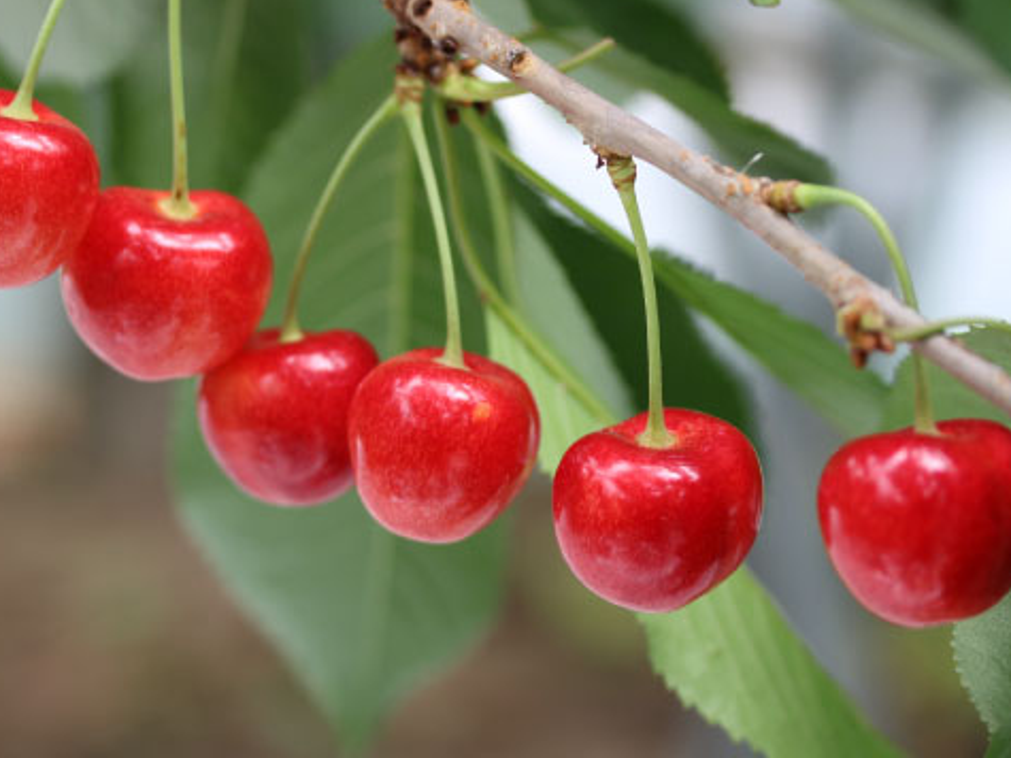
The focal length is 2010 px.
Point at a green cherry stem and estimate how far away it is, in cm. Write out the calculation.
Pixel: (499, 297)
Edge pixels: (435, 105), (599, 420)
Apparent size = √((599 − 435)² + (420 − 105)²) = 355 px
Actual size ≈ 4.5 cm
Depth = focal length × actual size ÷ apparent size = 2010 × 4.5 ÷ 355 = 25.5 cm
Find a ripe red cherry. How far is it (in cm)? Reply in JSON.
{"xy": [931, 518], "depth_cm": 19.5}
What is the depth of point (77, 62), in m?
0.295
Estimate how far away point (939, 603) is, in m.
0.196
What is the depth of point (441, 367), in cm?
22.2
